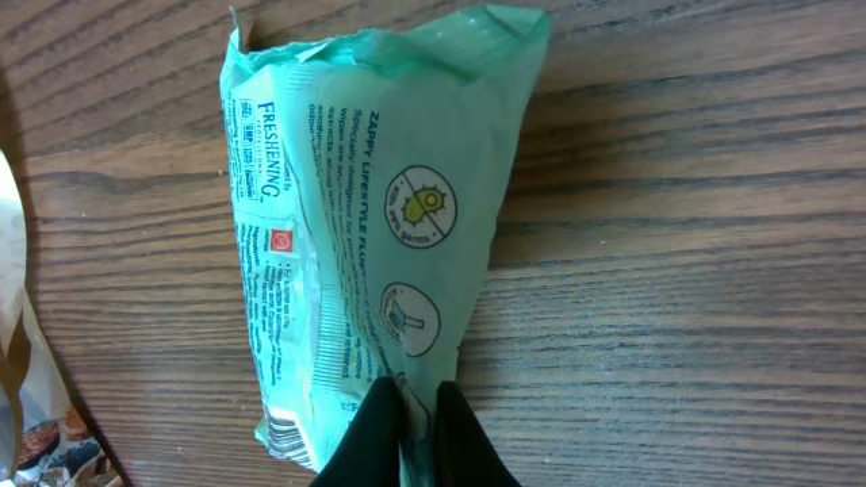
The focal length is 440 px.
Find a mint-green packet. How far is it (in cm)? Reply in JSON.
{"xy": [374, 114], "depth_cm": 7.9}
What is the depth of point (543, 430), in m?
0.131
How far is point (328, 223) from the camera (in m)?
0.090
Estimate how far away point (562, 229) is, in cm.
11.0
